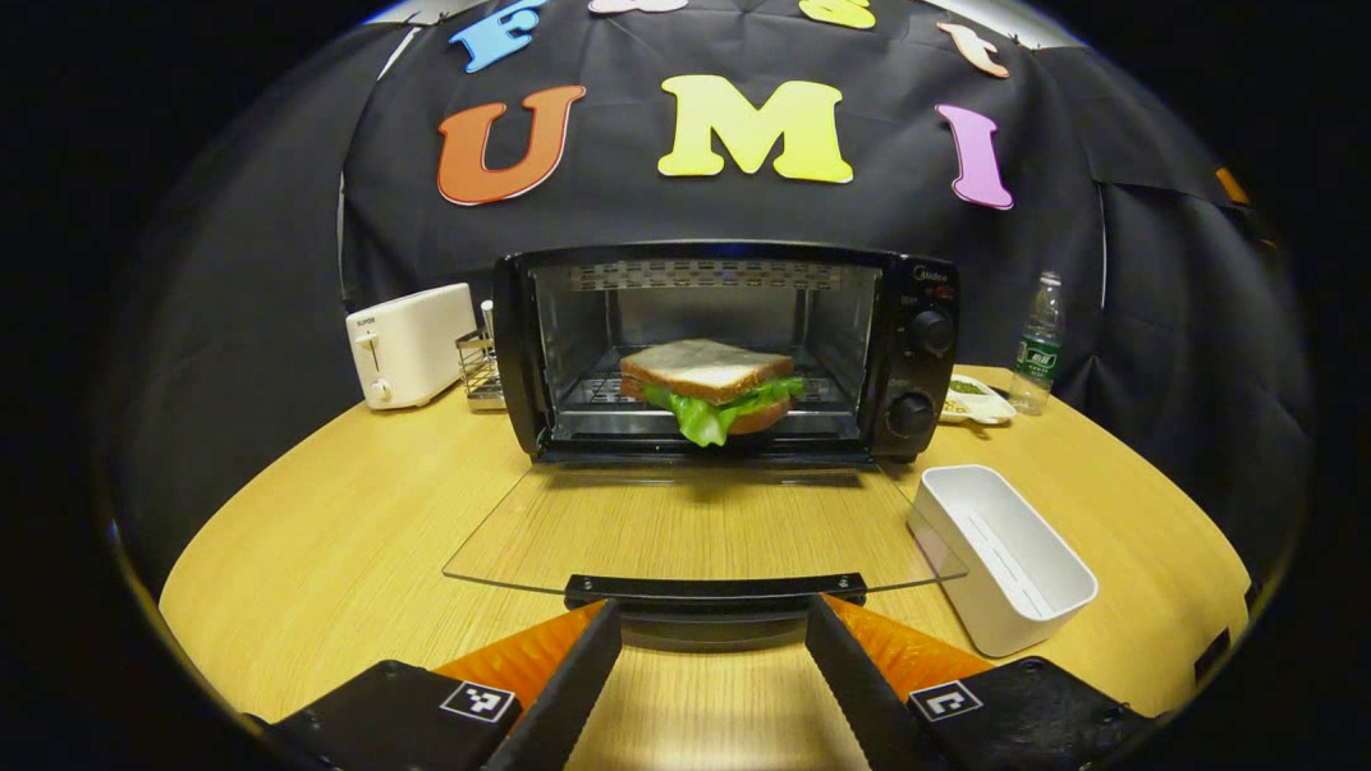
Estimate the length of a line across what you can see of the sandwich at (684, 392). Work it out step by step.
Actual size ~ 14.4 cm
Edges: (620, 392), (803, 392)
Size in the image = 803 - 620 = 183 px
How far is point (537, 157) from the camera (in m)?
0.484
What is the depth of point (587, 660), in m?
0.103
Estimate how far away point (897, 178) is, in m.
0.529
